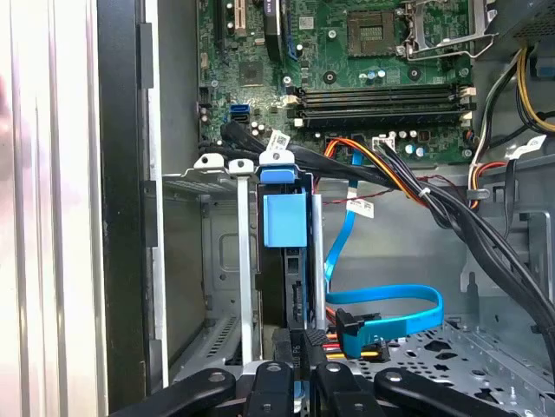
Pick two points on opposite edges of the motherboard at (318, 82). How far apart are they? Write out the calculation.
Real span ~ 24.2 cm
Edges: (200, 82), (471, 82)
Apparent span = 471 - 200 = 271 px
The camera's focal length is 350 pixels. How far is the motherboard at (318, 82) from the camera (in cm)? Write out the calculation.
Depth = focal length * real span / apparent span = 350 * 24.2 / 271 = 31.3 cm
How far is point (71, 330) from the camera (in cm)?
34.1
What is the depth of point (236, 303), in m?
0.326
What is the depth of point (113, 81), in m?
0.158
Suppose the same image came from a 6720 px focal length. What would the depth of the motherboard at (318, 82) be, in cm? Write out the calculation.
Depth = focal length * real span / apparent span = 6720 * 24.2 / 271 = 600.1 cm
